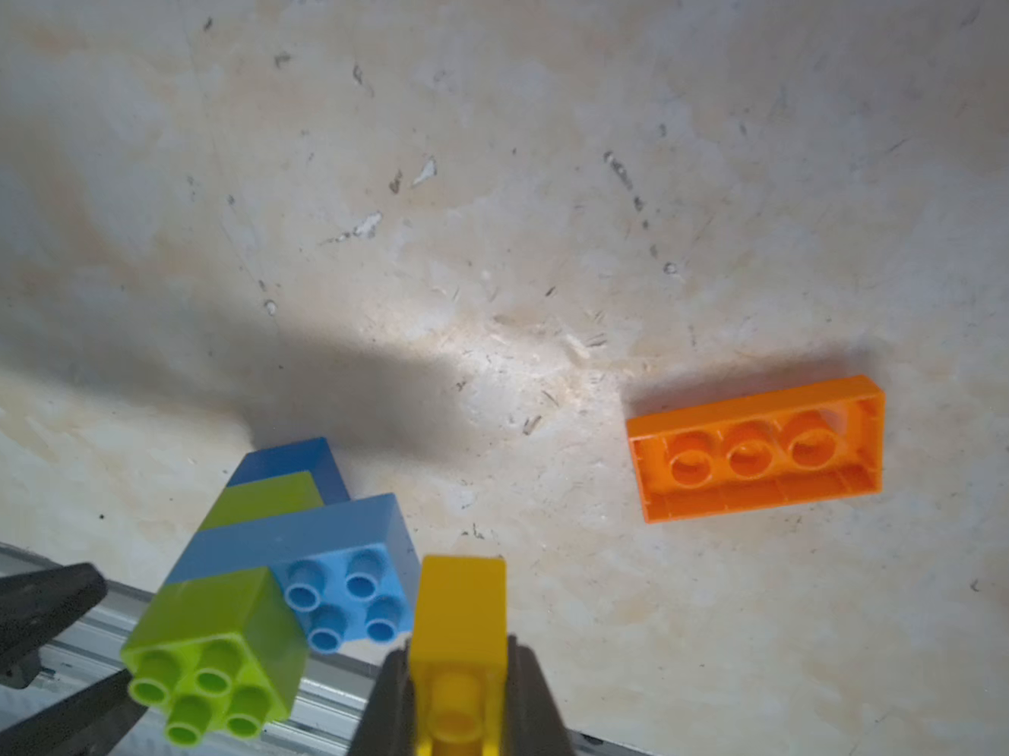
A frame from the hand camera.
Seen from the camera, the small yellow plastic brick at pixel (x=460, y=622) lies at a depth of 8.3 cm.
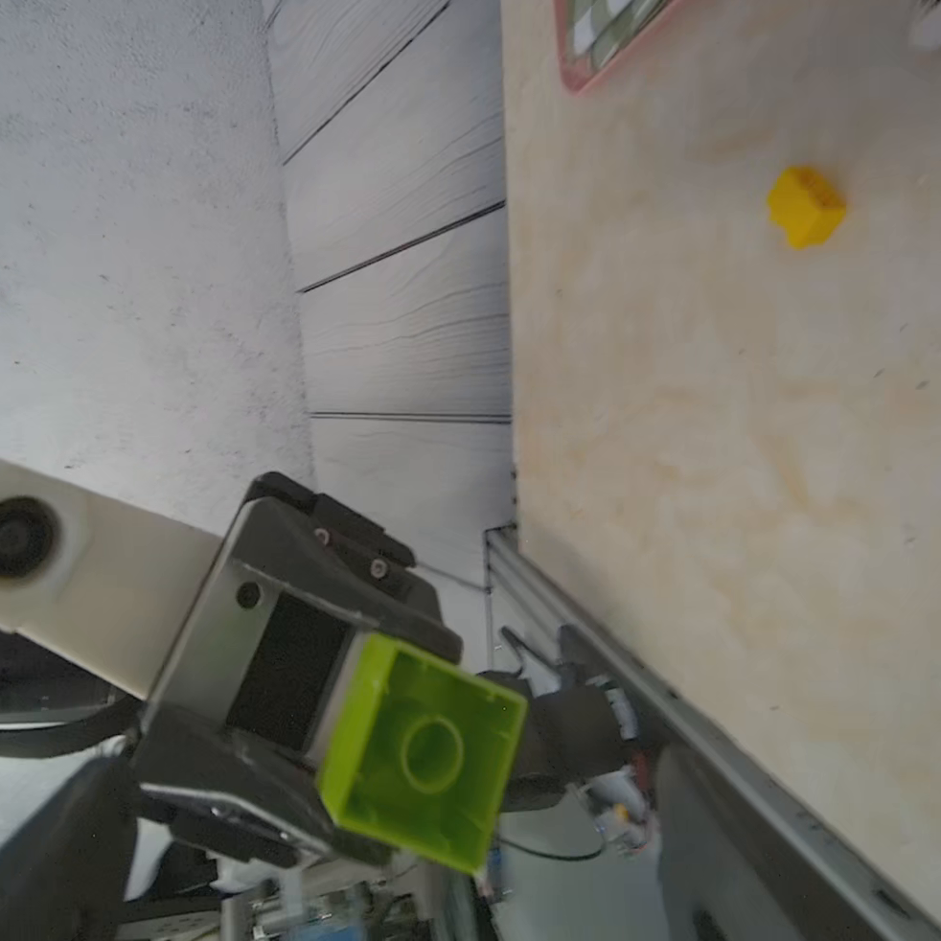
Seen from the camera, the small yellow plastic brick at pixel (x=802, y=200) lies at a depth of 29.8 cm.
